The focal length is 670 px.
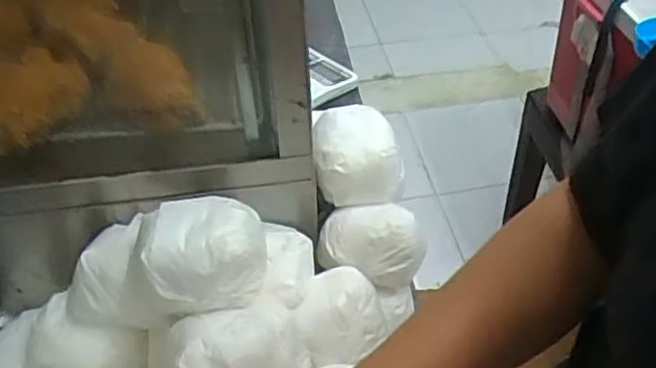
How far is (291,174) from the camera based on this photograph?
51.5 centimetres

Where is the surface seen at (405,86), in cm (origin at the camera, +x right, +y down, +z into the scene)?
(26.1, -32.8, 223.2)

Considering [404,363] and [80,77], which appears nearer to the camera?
[404,363]

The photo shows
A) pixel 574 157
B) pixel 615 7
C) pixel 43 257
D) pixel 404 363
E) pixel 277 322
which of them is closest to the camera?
pixel 404 363

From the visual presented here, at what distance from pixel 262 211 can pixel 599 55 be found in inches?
30.77

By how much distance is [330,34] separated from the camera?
0.934 meters

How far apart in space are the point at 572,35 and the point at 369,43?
1.325 metres

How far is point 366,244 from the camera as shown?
1.739 feet

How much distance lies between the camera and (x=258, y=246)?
441 mm

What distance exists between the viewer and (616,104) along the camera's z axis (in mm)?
393

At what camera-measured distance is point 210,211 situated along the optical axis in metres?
0.449

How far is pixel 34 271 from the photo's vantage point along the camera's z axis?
553mm

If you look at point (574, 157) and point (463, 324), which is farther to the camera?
point (574, 157)

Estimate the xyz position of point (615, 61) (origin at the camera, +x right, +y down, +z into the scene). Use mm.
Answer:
(473, -201, 1072)

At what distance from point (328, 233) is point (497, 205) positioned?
1.482 metres

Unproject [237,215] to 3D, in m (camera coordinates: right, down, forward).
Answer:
(-0.059, 0.021, 0.447)

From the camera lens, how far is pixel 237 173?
509 millimetres

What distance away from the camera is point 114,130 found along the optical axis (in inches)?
19.48

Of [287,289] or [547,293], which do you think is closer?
[547,293]

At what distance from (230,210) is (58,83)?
0.162 m

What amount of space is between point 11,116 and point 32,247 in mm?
118

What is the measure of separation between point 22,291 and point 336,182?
10.70 inches

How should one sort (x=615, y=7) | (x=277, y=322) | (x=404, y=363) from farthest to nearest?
(x=615, y=7)
(x=277, y=322)
(x=404, y=363)
